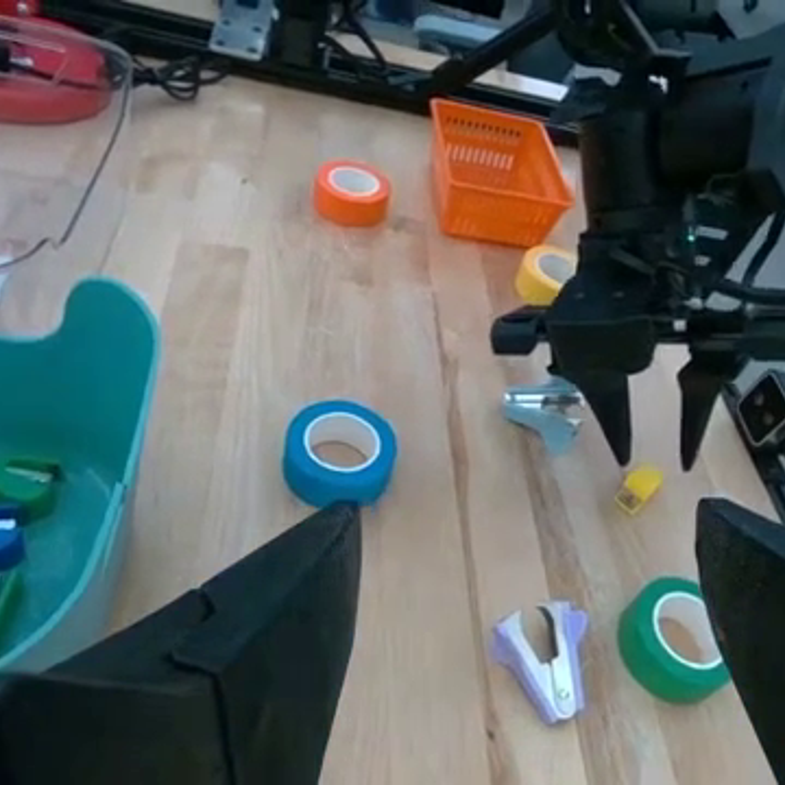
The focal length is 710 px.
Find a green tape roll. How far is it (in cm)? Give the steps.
Location: (679, 677)
Endpoints: (648, 587), (687, 700)
Size in pixels = √((687 - 648)² + (700 - 587)²) = 120 px
Real size ≈ 5.8 cm
Distance = focal length × real size / size in pixels = 710 × 5.8 / 120 = 34.3 cm
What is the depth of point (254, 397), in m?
0.426
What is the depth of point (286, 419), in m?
0.421
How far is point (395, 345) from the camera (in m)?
0.493
